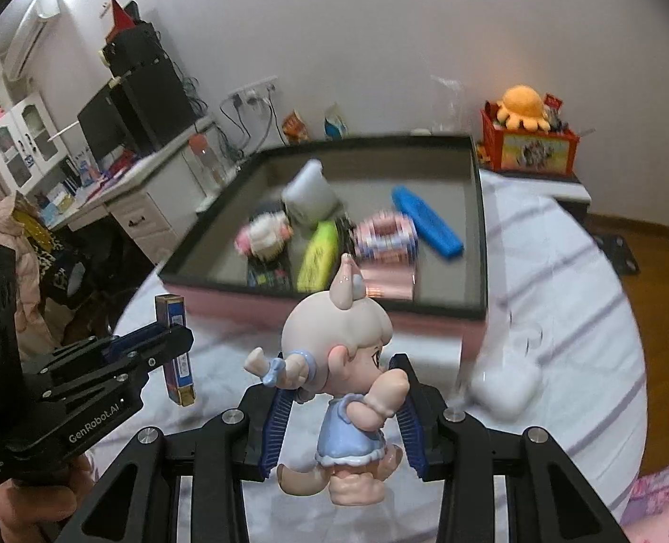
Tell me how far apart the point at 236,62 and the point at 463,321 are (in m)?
1.296

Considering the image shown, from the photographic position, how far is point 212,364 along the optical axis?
23.1 centimetres

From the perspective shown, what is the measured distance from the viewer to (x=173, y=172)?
3.199 feet

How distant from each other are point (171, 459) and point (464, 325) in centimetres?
15.4

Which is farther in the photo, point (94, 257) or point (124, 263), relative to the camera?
point (124, 263)

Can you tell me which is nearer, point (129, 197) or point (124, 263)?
point (129, 197)

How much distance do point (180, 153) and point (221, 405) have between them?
1123 millimetres

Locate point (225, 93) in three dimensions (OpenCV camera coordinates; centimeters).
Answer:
(-48.5, -80.0, 106.0)

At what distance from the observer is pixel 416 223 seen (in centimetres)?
26.1

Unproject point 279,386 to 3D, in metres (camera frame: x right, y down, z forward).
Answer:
(-0.017, 0.034, 0.081)

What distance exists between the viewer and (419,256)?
0.249m

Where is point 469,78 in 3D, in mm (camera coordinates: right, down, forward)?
(478, -707, 806)

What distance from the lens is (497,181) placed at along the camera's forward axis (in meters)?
0.299

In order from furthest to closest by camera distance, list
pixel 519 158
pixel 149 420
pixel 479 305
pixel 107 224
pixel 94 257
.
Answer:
1. pixel 107 224
2. pixel 94 257
3. pixel 519 158
4. pixel 149 420
5. pixel 479 305

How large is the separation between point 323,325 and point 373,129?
115.7cm

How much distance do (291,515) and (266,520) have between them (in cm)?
1.9

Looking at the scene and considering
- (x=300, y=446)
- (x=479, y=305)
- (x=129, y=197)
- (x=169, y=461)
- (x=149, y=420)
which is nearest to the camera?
(x=169, y=461)

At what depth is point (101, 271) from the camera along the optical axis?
1265mm

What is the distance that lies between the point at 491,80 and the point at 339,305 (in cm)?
113.9

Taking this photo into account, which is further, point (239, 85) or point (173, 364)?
point (239, 85)

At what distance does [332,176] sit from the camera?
0.375m

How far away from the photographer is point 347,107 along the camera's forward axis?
1026mm

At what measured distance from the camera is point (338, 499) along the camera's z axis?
7.1 cm
